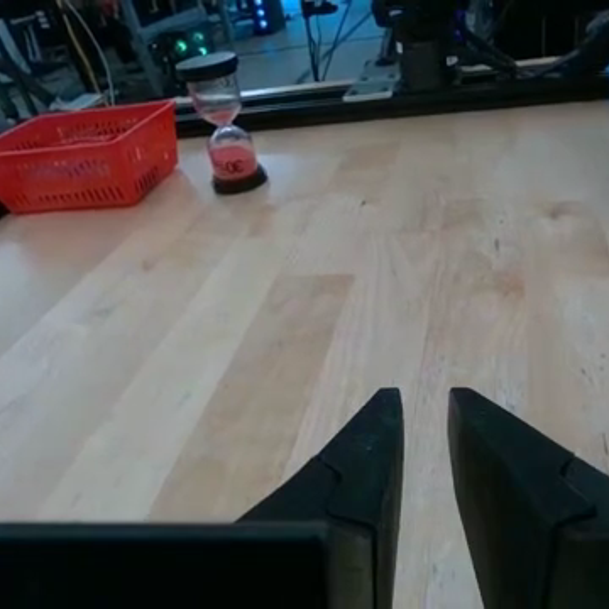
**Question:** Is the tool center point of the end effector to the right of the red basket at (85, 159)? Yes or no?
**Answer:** Yes.

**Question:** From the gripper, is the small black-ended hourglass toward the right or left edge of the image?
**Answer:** left

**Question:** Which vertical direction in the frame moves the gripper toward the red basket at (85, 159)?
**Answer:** up

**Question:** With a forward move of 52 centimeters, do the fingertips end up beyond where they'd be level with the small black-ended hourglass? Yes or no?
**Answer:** Yes.

